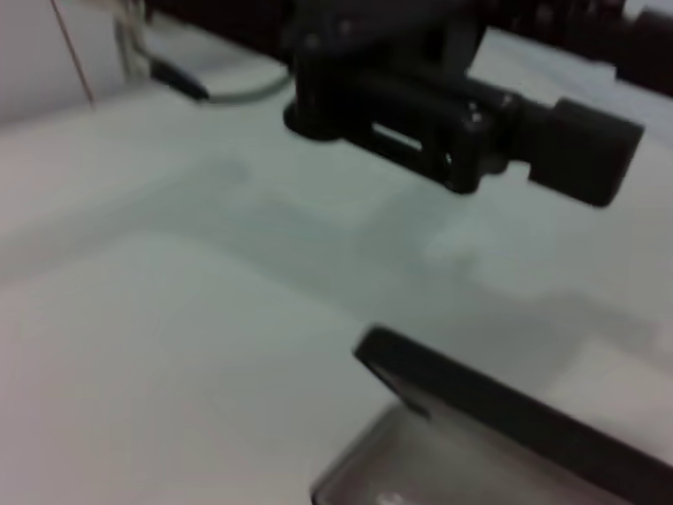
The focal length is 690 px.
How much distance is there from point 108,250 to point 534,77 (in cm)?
35.8

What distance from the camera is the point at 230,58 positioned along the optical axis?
2.126 feet

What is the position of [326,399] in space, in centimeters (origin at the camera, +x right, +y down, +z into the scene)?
(-0.5, 7.1, 33.8)

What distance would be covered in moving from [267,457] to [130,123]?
383 mm

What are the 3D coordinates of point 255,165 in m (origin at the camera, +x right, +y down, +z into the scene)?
(-0.060, -0.066, 0.522)

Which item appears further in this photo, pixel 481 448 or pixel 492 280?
pixel 492 280

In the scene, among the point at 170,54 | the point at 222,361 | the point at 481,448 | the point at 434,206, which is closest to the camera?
the point at 481,448

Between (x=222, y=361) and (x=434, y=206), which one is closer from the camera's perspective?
(x=222, y=361)

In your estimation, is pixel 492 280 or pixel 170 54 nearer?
pixel 492 280

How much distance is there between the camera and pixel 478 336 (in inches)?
14.18

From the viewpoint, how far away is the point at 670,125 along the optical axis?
45.9 centimetres

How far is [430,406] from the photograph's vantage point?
26.3 centimetres

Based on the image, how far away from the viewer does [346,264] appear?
0.417 metres

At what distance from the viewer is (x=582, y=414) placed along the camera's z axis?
0.316 m

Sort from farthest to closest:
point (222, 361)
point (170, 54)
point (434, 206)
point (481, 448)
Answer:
point (170, 54)
point (434, 206)
point (222, 361)
point (481, 448)

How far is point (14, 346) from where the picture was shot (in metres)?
0.392

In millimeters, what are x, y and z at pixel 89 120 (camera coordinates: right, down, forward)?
(-216, -116, 615)

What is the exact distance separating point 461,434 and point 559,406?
0.067 metres

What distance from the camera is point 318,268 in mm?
417

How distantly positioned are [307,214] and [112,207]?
0.475ft

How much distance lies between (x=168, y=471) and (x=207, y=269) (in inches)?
5.59

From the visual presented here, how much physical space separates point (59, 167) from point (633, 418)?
45.3 centimetres

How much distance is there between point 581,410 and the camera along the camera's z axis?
31.8 centimetres
